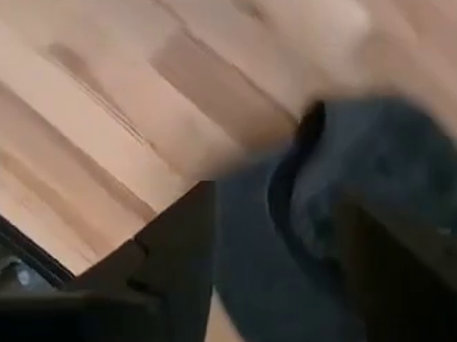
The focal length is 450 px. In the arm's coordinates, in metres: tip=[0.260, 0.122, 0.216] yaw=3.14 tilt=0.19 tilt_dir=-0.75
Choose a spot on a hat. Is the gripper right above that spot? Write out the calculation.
Hat: at (399, 182)
Going straight down, the gripper lands at: (300, 76)
Offset right in the image ~ 0.075 m
Offset up in the image ~ -0.076 m
Image right, in the arm's axes = (cos(yaw), sin(yaw)) = (cos(3.14), sin(3.14)) = (-1.000, 0.002)
Image up, in the arm's axes = (-sin(yaw), cos(yaw)) = (-0.002, -1.000)
Move = offset right * image right + offset up * image up = 0.075 * (-1.000, 0.002) + (-0.076) * (-0.002, -1.000) = (-0.075, 0.076) m
New position = tip + move = (0.260, 0.122) + (-0.075, 0.076) = (0.185, 0.198) m
Distance to move = sqrt((-0.075)**2 + 0.076**2) = 0.107 m
Lined up (within 0.02 m)? 0.107 >= 0.02, so no
